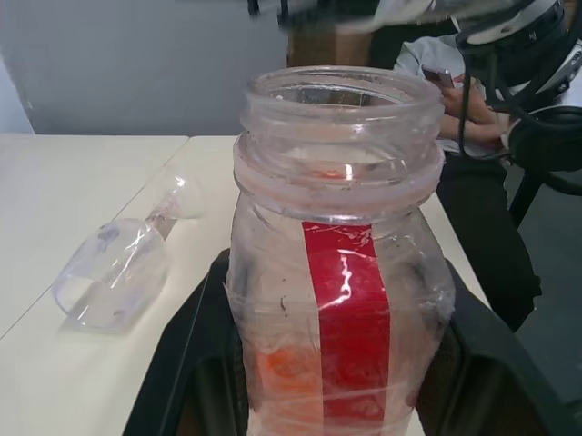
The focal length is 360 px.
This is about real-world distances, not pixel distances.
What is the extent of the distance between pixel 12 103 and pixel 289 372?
0.918 m

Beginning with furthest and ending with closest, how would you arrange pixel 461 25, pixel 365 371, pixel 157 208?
pixel 157 208
pixel 461 25
pixel 365 371

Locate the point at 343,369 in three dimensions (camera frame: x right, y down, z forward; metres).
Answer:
(0.009, 0.026, 0.062)

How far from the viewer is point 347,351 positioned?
60mm

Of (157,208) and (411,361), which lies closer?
(411,361)

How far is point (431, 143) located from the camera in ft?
0.207

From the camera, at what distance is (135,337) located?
28.0 cm

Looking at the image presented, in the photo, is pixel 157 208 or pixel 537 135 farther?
pixel 157 208

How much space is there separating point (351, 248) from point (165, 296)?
0.284 meters

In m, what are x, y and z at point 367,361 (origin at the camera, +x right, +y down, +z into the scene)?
(0.013, 0.024, 0.061)

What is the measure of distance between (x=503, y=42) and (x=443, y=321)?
254mm

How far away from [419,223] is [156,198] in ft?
1.429

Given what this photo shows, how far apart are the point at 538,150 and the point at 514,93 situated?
2.06 inches

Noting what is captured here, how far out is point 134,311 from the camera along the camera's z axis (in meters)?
0.300

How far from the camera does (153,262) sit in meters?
0.339

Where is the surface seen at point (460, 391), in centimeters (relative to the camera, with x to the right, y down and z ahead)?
(2.9, 3.0, 6.1)

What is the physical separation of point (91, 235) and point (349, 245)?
388 millimetres

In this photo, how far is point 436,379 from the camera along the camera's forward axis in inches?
2.56

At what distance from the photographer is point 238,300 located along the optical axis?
0.064m

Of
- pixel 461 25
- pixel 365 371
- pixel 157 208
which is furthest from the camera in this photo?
pixel 157 208

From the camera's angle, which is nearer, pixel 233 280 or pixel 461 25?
pixel 233 280

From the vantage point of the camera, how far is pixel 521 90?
0.256 metres

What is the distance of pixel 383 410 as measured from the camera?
0.220 feet
